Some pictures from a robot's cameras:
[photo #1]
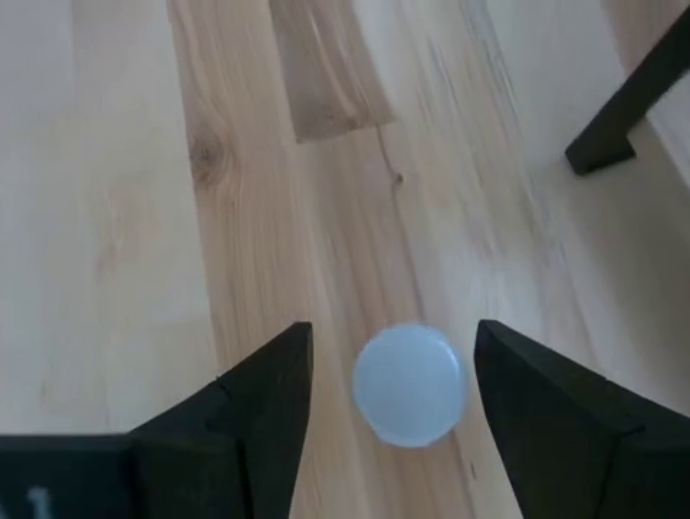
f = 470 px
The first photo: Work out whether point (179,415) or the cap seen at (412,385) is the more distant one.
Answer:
the cap seen at (412,385)
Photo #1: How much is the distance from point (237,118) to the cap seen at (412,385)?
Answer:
0.134 m
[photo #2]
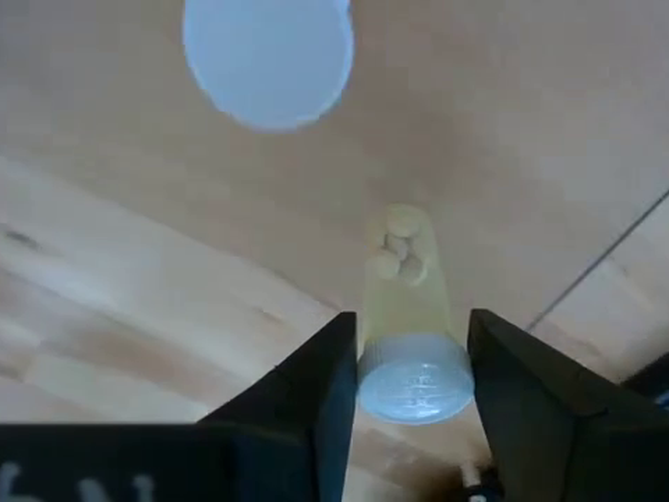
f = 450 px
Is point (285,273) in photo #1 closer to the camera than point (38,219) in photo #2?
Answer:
yes
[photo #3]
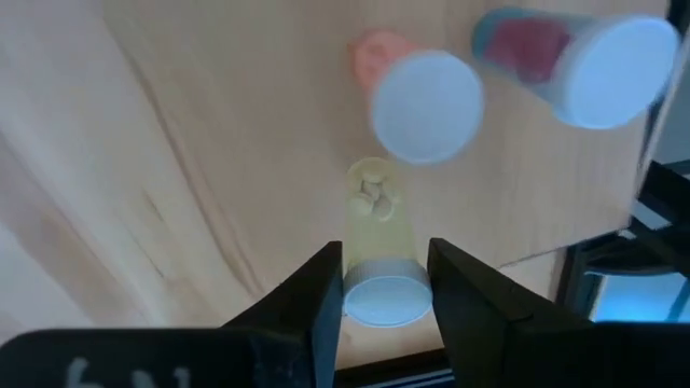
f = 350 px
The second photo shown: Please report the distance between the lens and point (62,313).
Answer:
0.247 m
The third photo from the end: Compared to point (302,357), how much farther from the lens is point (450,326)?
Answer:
0.075 m
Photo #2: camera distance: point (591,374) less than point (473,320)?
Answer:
yes
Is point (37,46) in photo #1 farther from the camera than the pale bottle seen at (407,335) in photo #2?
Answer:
yes
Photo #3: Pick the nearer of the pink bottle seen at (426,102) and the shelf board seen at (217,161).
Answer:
the pink bottle
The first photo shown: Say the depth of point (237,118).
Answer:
0.190 m
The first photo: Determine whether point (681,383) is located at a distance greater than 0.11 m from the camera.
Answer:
yes
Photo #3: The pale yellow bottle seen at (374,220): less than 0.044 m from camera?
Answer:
no
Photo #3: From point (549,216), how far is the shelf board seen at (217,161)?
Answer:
0.184 m
